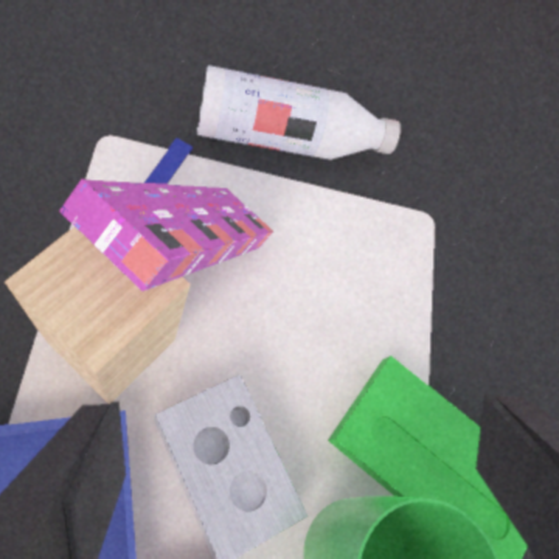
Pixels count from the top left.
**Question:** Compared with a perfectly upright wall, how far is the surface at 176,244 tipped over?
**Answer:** About 38 deg.

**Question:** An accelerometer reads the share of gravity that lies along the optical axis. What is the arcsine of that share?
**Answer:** About 66 deg.

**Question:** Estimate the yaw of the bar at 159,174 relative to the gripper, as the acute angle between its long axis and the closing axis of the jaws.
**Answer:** About 61 deg.

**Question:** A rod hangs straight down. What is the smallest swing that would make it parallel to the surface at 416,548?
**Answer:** About 4 deg.

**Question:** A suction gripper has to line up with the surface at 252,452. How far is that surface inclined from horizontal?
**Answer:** About 0 deg.

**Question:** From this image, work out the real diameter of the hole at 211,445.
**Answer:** About 25 millimeters.

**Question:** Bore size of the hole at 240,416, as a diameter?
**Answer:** About 14 millimeters.

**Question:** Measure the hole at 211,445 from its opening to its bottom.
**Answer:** About 24 millimeters.

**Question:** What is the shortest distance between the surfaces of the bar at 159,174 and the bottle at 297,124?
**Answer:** About 12 millimeters.

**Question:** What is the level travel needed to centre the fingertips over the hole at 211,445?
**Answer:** About 21 millimeters.

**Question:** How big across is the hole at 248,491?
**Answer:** About 25 millimeters.

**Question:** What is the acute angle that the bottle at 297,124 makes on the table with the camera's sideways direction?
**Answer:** About 4 deg.

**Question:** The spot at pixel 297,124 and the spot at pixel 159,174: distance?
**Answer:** About 126 millimeters.

